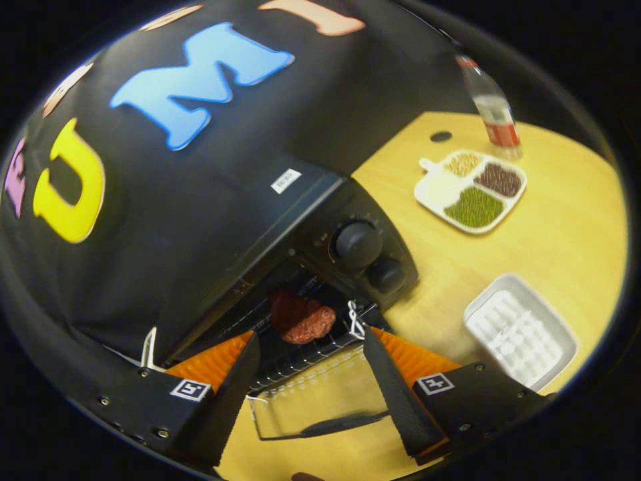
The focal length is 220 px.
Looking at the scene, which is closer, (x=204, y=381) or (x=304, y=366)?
(x=204, y=381)

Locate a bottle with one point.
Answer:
(493,110)

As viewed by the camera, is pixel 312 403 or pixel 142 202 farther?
pixel 142 202

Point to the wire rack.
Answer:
[304, 353]

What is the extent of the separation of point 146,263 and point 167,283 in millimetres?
85

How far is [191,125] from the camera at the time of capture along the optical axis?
30.6 centimetres

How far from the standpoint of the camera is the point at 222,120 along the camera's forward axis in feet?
1.066

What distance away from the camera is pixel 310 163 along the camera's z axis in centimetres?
20.5

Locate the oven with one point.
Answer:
[250,227]

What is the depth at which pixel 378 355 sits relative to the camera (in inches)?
4.30

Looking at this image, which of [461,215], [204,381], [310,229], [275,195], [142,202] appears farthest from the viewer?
[142,202]

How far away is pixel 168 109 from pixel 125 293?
544 mm

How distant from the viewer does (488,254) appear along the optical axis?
0.203m

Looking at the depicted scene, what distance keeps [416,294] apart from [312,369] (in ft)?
0.647

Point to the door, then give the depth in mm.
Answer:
(311, 401), 228 mm

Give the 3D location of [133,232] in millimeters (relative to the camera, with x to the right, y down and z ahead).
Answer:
(-428, -26, 352)

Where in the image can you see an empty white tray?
(521, 331)

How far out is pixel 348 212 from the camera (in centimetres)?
15.4

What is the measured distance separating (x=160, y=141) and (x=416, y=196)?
0.498 meters

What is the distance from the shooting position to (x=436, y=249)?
261 millimetres

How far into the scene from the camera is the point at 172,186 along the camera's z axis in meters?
0.351

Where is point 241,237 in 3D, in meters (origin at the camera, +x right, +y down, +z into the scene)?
(-0.077, -0.004, 0.197)
